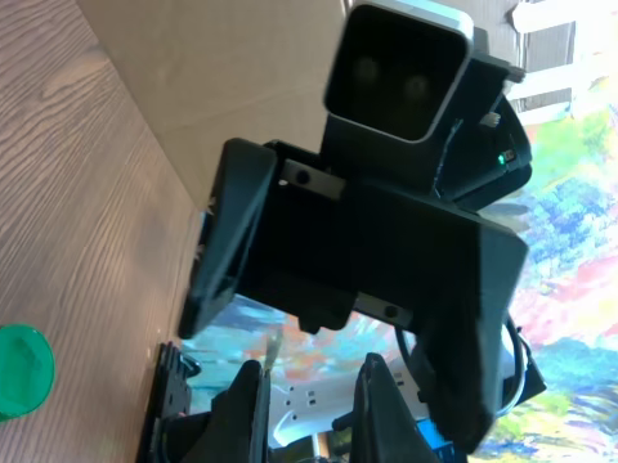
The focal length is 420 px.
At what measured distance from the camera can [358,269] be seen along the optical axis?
0.178 metres

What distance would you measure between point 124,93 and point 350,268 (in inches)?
28.87

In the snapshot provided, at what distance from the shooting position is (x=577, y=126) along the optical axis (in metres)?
1.070

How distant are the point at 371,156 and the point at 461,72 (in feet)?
0.164

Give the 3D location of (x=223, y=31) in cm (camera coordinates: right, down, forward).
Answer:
(-15.3, -35.6, 73.6)

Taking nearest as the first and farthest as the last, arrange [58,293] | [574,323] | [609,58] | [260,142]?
[58,293], [260,142], [609,58], [574,323]

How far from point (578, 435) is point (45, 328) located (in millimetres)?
2493

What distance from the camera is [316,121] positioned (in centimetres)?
87.6

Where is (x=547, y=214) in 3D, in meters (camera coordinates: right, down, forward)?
(0.693, -0.051, 1.240)

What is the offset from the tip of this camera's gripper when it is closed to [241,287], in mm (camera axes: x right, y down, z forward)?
(-24, -10, 87)

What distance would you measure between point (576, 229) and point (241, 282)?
1.378 metres

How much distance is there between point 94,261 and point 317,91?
528mm

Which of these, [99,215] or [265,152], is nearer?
[265,152]

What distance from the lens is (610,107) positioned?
3.430 ft

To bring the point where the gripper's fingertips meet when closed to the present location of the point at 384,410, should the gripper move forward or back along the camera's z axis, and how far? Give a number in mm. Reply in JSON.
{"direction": "back", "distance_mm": 28}

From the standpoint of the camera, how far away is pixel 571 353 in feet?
5.505

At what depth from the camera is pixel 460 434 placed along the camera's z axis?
0.107 meters

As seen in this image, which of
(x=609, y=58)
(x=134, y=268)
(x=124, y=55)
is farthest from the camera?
(x=609, y=58)

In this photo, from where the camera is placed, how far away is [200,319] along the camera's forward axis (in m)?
0.106

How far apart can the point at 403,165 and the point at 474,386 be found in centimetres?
9.5

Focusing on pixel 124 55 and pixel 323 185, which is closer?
pixel 323 185

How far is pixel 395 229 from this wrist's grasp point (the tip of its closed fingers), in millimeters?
88

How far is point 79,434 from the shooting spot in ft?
1.412

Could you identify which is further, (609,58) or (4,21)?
(609,58)

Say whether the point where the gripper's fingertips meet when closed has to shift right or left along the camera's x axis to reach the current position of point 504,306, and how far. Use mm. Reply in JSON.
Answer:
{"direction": "right", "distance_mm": 63}

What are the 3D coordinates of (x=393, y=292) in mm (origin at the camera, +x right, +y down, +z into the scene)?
(35, 26, 177)

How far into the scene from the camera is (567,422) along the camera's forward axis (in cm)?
201.4
